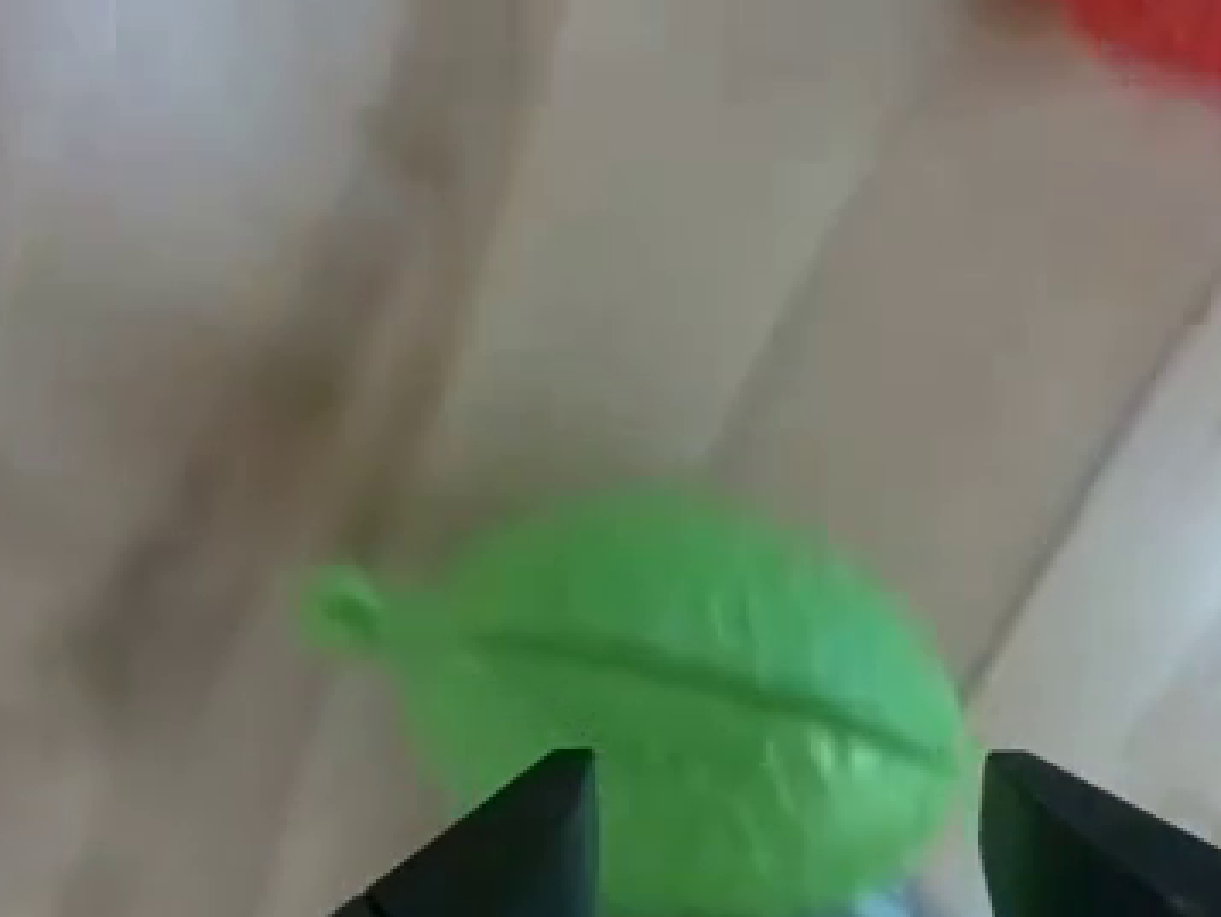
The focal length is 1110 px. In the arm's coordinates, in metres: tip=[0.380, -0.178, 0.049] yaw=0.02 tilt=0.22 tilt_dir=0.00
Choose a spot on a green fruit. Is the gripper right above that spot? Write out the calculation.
Green fruit: at (668, 751)
Where the gripper would land: (778, 729)
Error right in the image ≈ -0.012 m
Error up in the image ≈ -0.002 m
Image right, in the arm's axes = (cos(yaw), sin(yaw)) = (cos(0.02), sin(0.02)) = (1.000, 0.020)
Image up, in the arm's axes = (-sin(yaw), cos(yaw)) = (-0.020, 1.000)
Move = error right × image right + error up × image up = -0.012 × (1.000, 0.020) + (-0.002) × (-0.020, 1.000) = (-0.012, -0.002) m
Goal = tip + move = (0.380, -0.178) + (-0.012, -0.002) = (0.368, -0.180) m
Length of the move = √((-0.012)² + (-0.002)²) = 0.012 m
Lined up (within 0.02 m)? 0.012 < 0.02, so yes
